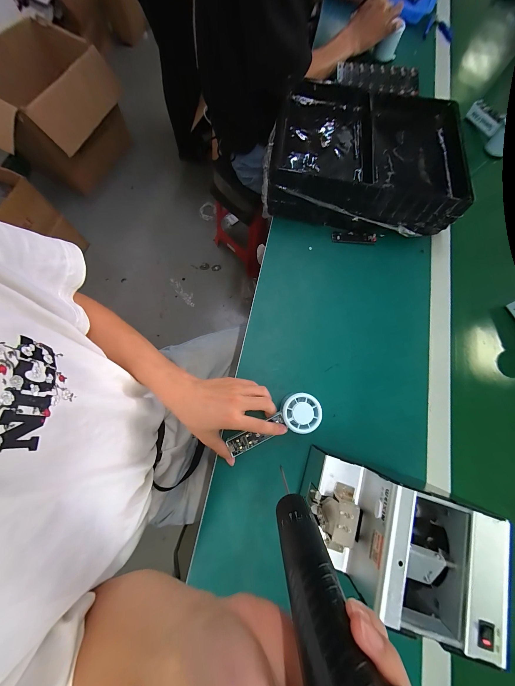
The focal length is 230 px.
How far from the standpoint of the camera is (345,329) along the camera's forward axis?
0.45 m

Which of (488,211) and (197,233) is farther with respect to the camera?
(197,233)

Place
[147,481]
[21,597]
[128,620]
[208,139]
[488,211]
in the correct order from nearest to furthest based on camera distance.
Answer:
[21,597] < [128,620] < [147,481] < [488,211] < [208,139]

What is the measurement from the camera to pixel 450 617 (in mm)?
239

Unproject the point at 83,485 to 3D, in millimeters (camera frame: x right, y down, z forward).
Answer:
(-180, 148, 242)

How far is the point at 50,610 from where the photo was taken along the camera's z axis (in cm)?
20.3

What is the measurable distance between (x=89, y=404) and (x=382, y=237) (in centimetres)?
58.5

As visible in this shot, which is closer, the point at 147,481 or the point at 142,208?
the point at 147,481

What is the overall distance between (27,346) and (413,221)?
62.9cm

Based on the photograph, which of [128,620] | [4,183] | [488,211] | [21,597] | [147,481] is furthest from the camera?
[4,183]

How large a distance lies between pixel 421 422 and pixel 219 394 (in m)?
0.36

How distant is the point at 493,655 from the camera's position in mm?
215

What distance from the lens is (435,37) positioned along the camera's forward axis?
667 mm

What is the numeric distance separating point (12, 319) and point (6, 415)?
0.284 feet

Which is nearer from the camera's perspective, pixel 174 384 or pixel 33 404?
pixel 33 404

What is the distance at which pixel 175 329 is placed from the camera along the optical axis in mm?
1166

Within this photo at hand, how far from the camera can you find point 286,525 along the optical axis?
0.642 feet

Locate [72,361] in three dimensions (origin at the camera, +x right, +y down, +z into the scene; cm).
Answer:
(-20.1, 2.0, 25.4)

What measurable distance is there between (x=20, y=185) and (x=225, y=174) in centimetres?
83.2

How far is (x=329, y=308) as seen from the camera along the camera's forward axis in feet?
1.51

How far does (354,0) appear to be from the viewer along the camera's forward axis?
2.093ft

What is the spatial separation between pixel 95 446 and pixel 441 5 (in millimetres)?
1360

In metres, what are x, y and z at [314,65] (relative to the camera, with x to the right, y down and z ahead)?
(0.130, -0.630, 0.529)
